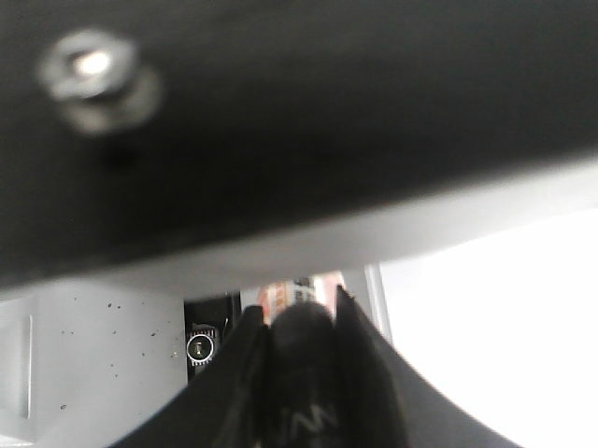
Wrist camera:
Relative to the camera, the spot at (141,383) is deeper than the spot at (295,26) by 59.4 centimetres.
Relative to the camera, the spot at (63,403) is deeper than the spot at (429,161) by 40.4 centimetres.
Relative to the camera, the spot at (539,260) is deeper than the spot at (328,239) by 12.9 centimetres.
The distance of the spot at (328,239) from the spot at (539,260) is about 19.2 centimetres.
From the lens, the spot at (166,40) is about 11.2 centimetres away.
